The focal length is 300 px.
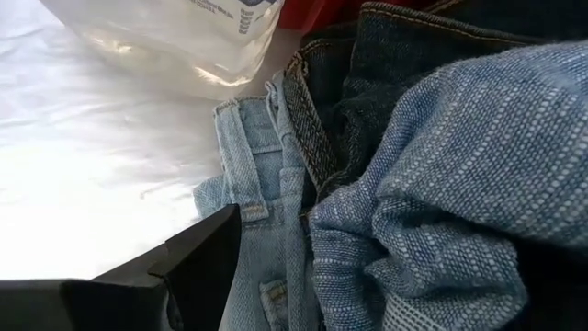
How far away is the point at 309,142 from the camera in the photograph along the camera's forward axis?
0.115 m

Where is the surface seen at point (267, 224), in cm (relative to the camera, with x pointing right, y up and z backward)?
(-1.1, -2.2, -11.7)

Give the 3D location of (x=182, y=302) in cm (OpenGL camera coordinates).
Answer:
(-2.5, -2.9, -6.4)

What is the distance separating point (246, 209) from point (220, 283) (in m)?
0.036

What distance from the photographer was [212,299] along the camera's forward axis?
3.13 inches

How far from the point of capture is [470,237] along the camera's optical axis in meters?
0.056

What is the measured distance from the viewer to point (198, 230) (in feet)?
0.274

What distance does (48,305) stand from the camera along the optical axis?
3.6cm

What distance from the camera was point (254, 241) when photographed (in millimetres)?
117

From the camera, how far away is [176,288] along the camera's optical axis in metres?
0.061

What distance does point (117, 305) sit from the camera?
4.4 centimetres

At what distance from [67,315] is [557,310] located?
7.5 cm

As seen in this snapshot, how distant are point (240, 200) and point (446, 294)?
0.079 metres

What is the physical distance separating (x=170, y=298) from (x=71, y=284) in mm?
25

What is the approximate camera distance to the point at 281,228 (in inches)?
4.63

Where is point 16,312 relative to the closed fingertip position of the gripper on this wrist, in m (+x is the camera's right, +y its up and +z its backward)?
(-0.044, 0.002, 0.074)

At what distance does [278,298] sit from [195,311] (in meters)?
0.050

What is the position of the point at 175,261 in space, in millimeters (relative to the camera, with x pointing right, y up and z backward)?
(-27, -20, -65)
